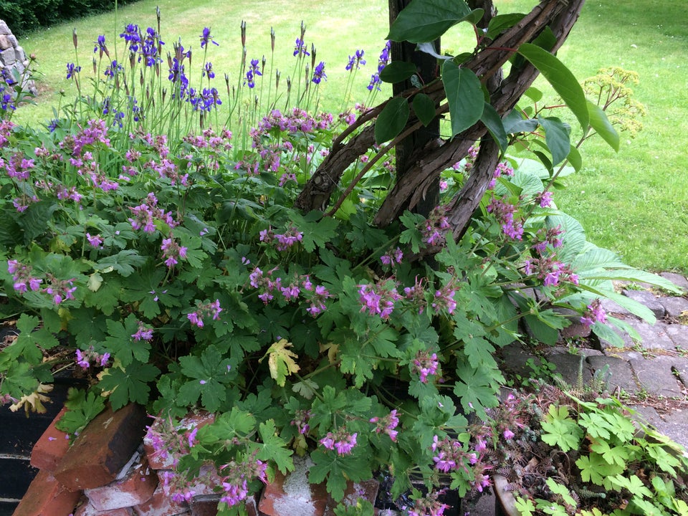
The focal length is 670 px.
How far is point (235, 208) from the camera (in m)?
1.14
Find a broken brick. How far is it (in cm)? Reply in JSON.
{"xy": [102, 448], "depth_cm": 97.6}
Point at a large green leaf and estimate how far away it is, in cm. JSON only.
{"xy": [559, 80], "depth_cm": 84.7}
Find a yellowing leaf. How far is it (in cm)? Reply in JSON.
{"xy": [281, 361], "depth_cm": 98.5}
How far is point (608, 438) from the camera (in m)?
1.07
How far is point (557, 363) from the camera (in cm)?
137.7
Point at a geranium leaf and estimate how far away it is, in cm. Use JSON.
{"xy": [129, 383], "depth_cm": 99.4}
